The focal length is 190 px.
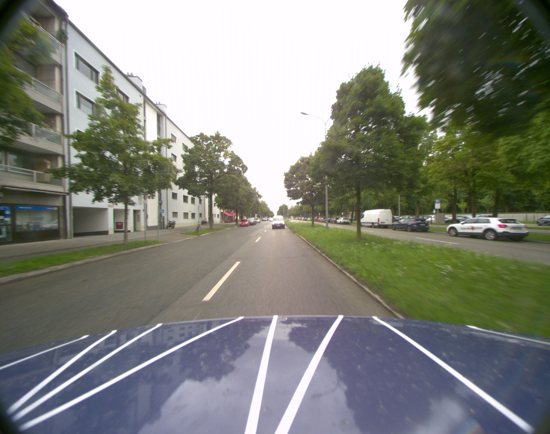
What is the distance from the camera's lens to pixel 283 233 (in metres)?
19.2

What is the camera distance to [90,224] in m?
17.0

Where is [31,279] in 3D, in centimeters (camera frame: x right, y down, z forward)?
(-731, 180, 578)

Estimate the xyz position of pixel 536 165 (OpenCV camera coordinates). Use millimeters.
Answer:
(13754, -2838, 10193)

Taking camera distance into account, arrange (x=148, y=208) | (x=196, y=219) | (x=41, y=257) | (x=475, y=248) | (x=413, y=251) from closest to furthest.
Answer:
(x=413, y=251) < (x=41, y=257) < (x=475, y=248) < (x=148, y=208) < (x=196, y=219)

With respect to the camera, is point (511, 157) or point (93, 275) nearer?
point (93, 275)

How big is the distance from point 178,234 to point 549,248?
25596 millimetres

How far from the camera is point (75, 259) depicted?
7.96 meters

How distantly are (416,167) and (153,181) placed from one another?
13.6 meters

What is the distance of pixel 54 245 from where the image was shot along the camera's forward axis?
38.0 feet

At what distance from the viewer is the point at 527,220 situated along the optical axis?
117 feet

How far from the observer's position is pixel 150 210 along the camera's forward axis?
77.4 feet

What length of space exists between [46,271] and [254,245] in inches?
322

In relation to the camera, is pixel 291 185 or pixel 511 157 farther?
pixel 291 185

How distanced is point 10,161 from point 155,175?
9847mm

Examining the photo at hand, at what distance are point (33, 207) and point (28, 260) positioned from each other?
6287mm

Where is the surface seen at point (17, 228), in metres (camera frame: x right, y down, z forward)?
(-14.77, 0.54, 11.05)

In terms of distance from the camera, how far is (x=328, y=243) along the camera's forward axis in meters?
10.1

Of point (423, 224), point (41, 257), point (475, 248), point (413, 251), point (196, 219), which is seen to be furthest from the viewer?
point (196, 219)

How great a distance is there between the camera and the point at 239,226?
37919mm

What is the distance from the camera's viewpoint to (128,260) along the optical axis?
27.5ft

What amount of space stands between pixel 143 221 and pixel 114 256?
1475 cm

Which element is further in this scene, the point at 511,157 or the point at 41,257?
the point at 511,157
